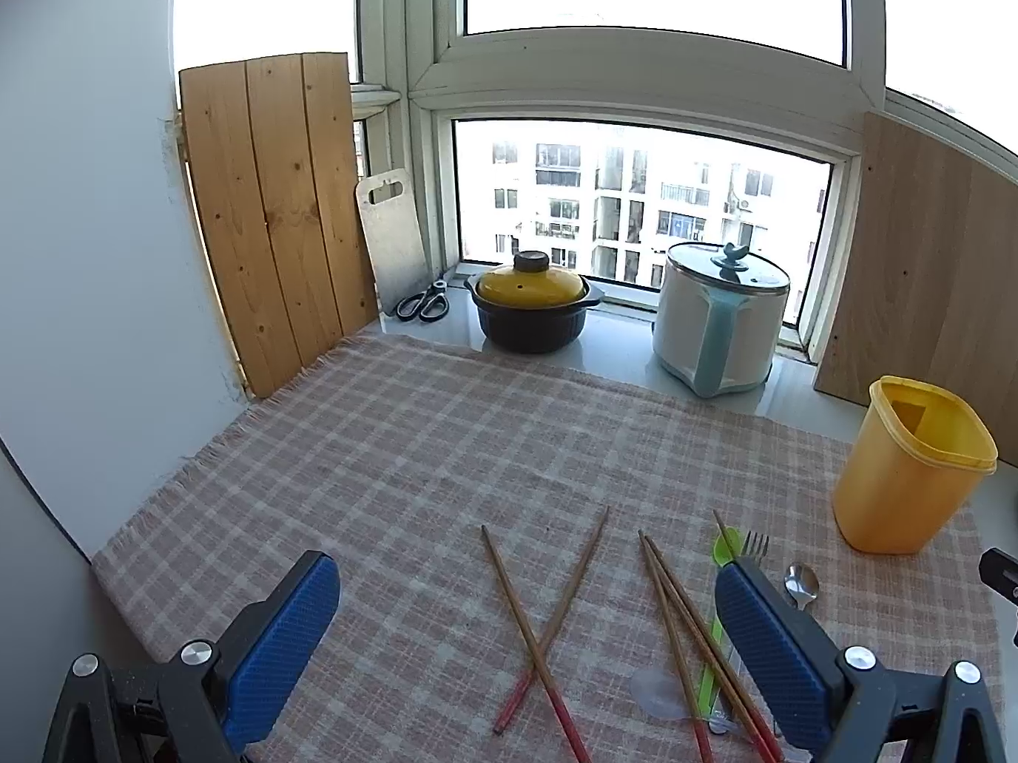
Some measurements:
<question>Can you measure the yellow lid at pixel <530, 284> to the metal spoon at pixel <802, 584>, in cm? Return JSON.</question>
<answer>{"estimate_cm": 47.1}</answer>
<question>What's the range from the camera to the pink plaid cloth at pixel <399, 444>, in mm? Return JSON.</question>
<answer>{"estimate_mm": 476}</answer>
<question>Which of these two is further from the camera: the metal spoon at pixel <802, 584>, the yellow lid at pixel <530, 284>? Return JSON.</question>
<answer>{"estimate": "yellow lid"}</answer>
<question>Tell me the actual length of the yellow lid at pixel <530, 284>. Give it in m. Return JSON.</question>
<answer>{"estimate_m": 0.140}</answer>
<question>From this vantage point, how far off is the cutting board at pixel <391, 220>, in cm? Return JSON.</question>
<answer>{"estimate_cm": 67.6}</answer>
